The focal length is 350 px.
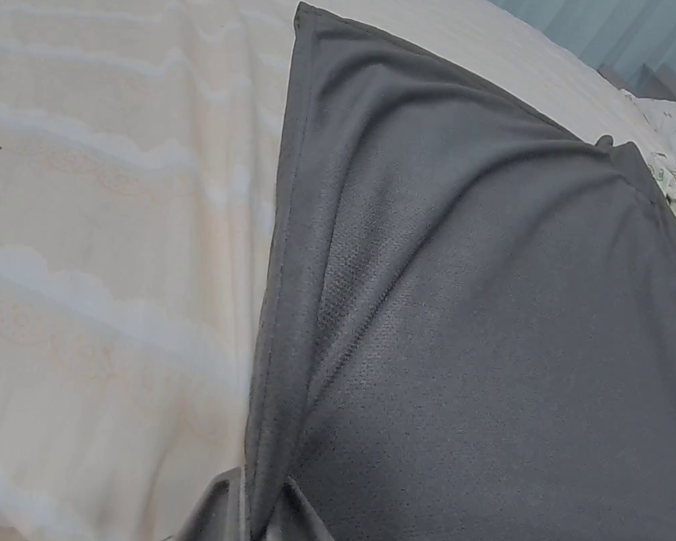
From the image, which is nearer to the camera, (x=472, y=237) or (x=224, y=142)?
(x=224, y=142)

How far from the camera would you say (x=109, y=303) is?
0.11 m

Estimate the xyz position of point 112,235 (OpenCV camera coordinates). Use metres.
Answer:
(-0.088, -0.015, 0.120)

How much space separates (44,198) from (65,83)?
98 millimetres

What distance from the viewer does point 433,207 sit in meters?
0.19

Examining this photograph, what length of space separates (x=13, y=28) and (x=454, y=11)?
722 mm

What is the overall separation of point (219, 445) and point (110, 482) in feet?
0.12

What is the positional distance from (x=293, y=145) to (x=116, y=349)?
0.13m

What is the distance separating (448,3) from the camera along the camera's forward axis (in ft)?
2.14

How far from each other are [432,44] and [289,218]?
0.39 meters

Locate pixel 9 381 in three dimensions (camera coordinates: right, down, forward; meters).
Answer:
(-0.107, 0.037, 0.080)

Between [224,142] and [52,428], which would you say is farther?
[224,142]

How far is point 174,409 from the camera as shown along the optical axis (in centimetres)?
9.9

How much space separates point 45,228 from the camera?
0.11 m

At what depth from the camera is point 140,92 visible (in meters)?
0.17

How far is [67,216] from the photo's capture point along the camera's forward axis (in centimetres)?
11.6

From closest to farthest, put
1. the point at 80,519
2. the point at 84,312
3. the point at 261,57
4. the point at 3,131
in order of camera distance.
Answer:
the point at 80,519 → the point at 84,312 → the point at 3,131 → the point at 261,57

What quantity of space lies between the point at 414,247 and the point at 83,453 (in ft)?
0.52

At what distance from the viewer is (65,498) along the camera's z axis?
75 millimetres

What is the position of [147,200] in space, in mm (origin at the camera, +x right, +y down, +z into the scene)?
(-80, -31, 134)

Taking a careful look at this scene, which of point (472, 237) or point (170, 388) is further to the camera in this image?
point (472, 237)

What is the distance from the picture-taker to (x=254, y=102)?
0.640ft

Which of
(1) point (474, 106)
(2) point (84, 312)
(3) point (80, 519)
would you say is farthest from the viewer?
(1) point (474, 106)
